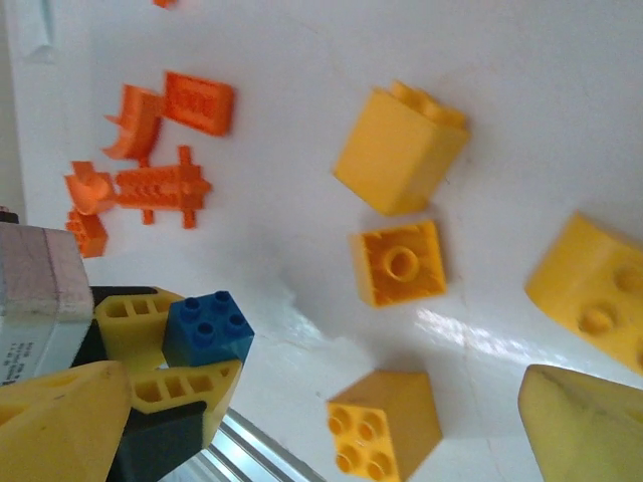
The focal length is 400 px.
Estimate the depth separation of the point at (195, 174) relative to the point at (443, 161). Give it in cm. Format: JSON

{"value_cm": 12.3}

